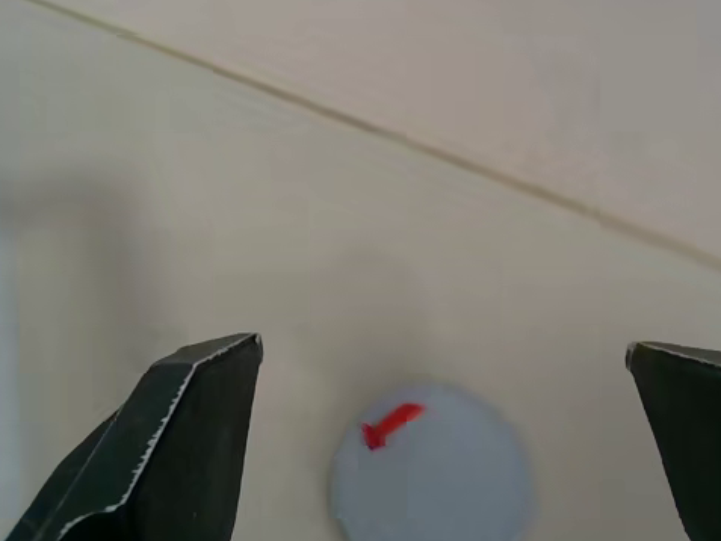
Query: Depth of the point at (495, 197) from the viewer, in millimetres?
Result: 186 millimetres.
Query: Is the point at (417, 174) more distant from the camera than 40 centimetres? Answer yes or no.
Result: No.
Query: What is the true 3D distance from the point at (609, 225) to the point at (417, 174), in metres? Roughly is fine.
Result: 0.06 metres.
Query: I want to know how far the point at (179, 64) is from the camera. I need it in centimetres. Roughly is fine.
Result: 20 centimetres.
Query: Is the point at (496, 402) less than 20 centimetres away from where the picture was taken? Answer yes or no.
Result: Yes.
